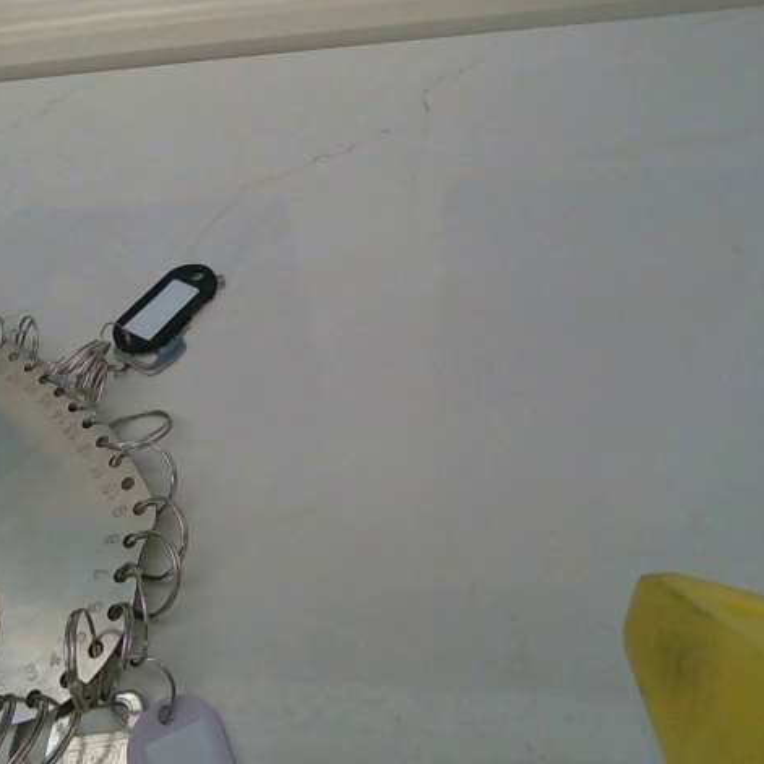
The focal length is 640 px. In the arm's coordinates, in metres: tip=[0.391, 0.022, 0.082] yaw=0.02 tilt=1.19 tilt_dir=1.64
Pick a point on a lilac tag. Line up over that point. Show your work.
Lilac tag: at (182, 737)
Spot straight below the gripper: (343, 717)
Gap right in the image ≈ -0.037 m
Gap up in the image ≈ -0.003 m
Image right, in the arm's axes = (cos(yaw), sin(yaw)) = (cos(0.02), sin(0.02)) = (1.000, 0.020)
Image up, in the arm's axes = (-sin(yaw), cos(yaw)) = (-0.020, 1.000)
Move = gap right · image right + gap up · image up = -0.037 · (1.000, 0.020) + (-0.003) · (-0.020, 1.000) = (-0.037, -0.004) m
Target = tip + move = (0.391, 0.022) + (-0.037, -0.004) = (0.354, 0.018) m
Length of the move = √((-0.037)² + (-0.004)²) = 0.037 m
Lined up before moving (within 0.02 m)? 0.037 ≥ 0.02, so no
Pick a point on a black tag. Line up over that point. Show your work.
Black tag: at (167, 309)
Spot straight below the gripper: (343, 717)
Gap right in the image ≈ -0.060 m
Gap up in the image ≈ 0.137 m
Image right, in the arm's axes = (cos(yaw), sin(yaw)) = (cos(0.02), sin(0.02)) = (1.000, 0.020)
Image up, in the arm's axes = (-sin(yaw), cos(yaw)) = (-0.020, 1.000)
Move = gap right · image right + gap up · image up = -0.060 · (1.000, 0.020) + 0.137 · (-0.020, 1.000) = (-0.063, 0.136) m
Target = tip + move = (0.391, 0.022) + (-0.063, 0.136) = (0.328, 0.158) m
Length of the move = √((-0.063)² + 0.136²) = 0.150 m
Lined up before moving (within 0.02 m)? 0.150 ≥ 0.02, so no
